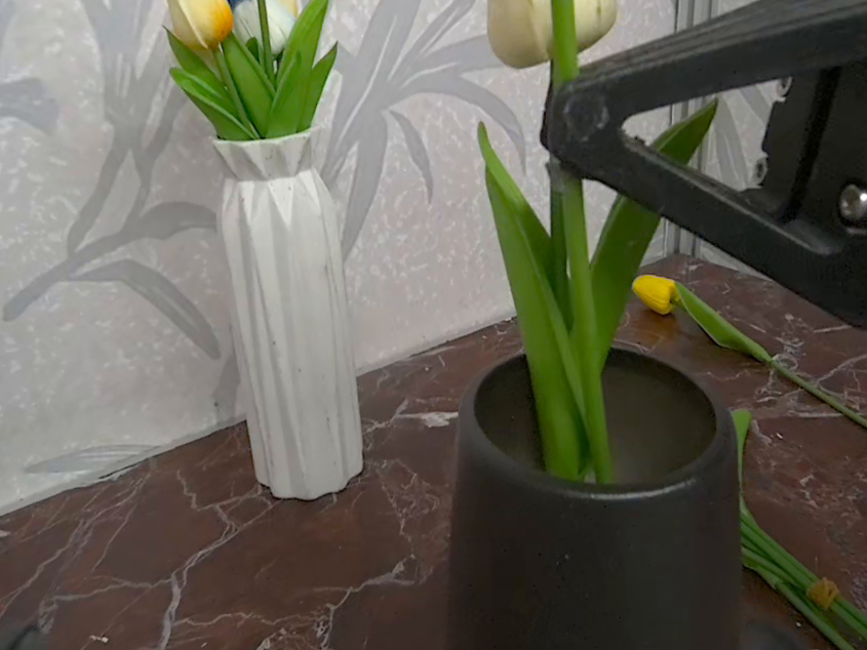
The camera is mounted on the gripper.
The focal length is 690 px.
To fit around the white ribbed vase, the fingers should spread 7.5 cm.
At full length, the white ribbed vase measures close to 23.7 cm.
The depth of the yellow tulip at (x=199, y=8) is 37.2 cm.
